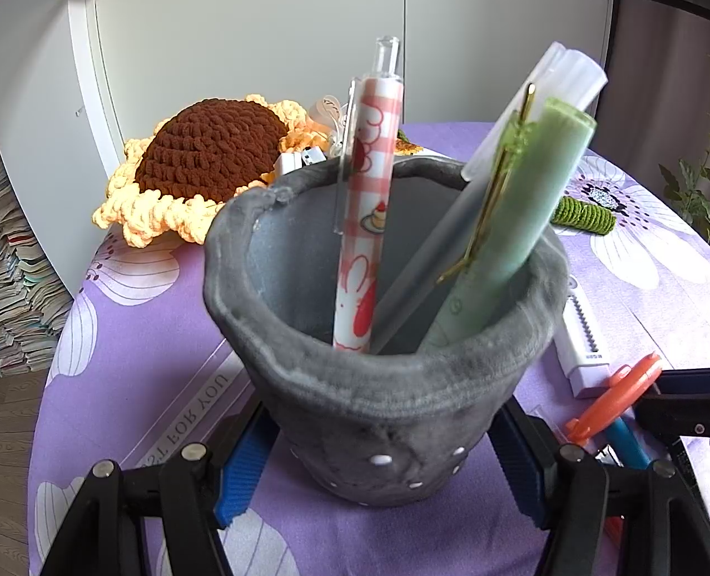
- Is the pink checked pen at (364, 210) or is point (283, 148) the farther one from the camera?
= point (283, 148)
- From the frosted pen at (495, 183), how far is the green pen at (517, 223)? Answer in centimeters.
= 0.9
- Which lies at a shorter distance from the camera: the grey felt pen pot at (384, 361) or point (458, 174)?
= grey felt pen pot at (384, 361)
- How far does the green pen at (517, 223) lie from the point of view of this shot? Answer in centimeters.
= 5.6
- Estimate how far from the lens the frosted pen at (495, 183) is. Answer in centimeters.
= 5.8
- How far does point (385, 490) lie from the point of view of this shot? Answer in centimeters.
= 8.1
